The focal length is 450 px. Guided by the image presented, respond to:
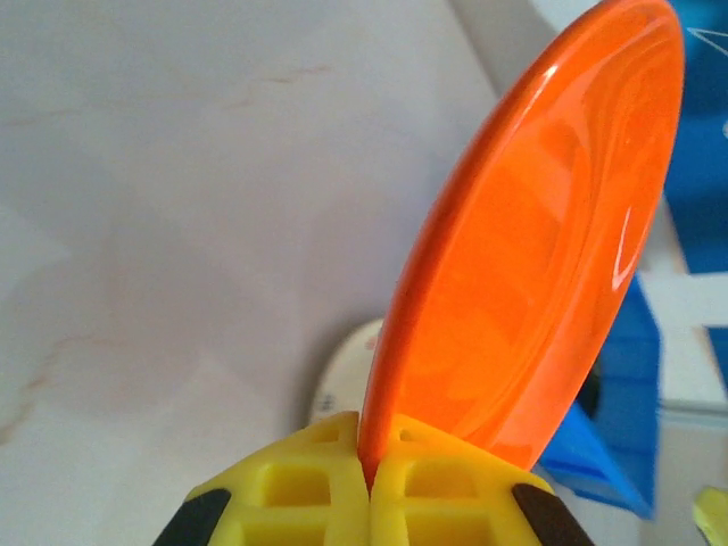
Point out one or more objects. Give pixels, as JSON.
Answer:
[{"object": "orange plate", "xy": [535, 262]}]

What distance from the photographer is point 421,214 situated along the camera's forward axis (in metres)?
0.389

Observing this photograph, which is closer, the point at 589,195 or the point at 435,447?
the point at 435,447

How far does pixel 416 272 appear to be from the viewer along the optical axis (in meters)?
0.064

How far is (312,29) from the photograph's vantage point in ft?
1.037

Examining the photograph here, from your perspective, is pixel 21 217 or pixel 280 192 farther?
pixel 280 192

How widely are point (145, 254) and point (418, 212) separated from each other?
0.231 meters

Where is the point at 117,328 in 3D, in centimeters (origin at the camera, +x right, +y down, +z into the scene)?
(-11.5, 2.6, 20.7)

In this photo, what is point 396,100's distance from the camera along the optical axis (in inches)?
14.93

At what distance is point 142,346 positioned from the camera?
21.4 centimetres

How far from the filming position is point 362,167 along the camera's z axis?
34.0cm

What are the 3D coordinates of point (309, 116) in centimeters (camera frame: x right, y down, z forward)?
(-3.8, -10.7, 30.7)

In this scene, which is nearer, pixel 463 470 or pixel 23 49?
pixel 463 470

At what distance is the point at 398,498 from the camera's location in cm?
6.1

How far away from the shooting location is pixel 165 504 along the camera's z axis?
213 millimetres

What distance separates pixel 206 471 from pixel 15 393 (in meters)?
0.095

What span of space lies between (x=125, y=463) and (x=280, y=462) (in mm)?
173

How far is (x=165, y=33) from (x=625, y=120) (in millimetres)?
228
